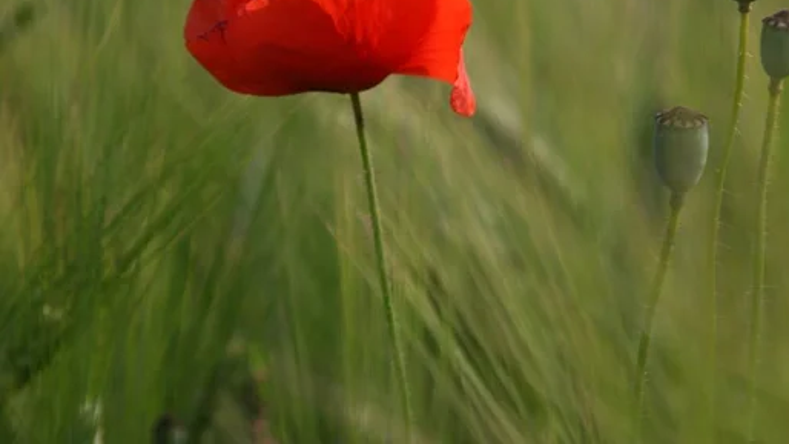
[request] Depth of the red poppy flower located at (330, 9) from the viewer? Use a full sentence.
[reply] The distance from the camera to the red poppy flower located at (330, 9) is 44.7 cm.
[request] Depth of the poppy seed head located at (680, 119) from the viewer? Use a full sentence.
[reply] The distance from the camera to the poppy seed head located at (680, 119) is 44.7 cm.
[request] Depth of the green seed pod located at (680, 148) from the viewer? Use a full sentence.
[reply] The distance from the camera to the green seed pod located at (680, 148) is 44.5 cm.
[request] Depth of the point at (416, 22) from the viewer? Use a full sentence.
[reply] The distance from the camera to the point at (416, 22) is 45.7 cm.
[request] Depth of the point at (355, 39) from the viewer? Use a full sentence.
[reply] The distance from the camera to the point at (355, 39) is 45.5 cm.
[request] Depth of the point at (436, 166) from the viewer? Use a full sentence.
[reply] The distance from the camera to the point at (436, 166) is 52.7 cm.
